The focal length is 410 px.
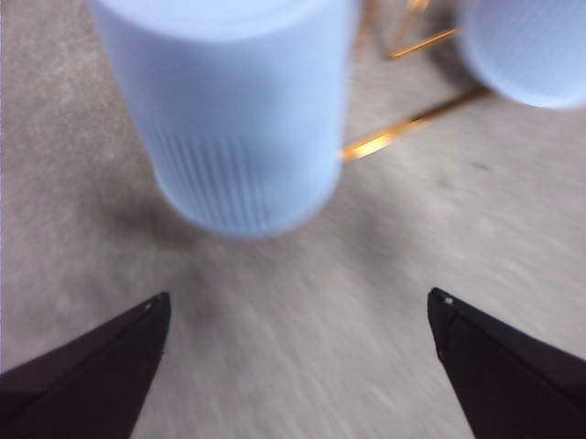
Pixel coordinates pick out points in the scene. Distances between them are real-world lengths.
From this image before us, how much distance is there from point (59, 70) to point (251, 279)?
161 mm

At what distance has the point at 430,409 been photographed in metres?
0.209

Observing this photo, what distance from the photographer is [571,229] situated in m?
0.234

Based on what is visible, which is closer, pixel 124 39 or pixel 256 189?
pixel 124 39

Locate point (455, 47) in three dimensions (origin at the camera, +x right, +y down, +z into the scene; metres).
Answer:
(0.095, -0.106, 0.255)

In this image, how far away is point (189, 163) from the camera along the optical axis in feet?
0.421

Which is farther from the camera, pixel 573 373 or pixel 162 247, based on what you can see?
pixel 162 247

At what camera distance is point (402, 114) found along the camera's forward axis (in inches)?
9.58

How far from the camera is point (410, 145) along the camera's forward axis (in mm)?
239

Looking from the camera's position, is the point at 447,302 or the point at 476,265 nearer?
the point at 447,302

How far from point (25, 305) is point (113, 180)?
75 millimetres

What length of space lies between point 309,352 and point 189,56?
0.535ft

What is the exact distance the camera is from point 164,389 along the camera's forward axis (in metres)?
0.204

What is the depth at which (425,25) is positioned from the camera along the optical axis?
0.256 m

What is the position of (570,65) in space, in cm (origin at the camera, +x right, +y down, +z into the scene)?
(11.9, -6.8, 18.4)

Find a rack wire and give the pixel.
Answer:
(402,133)

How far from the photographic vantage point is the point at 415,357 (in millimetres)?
214

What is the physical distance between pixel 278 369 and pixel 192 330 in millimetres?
47
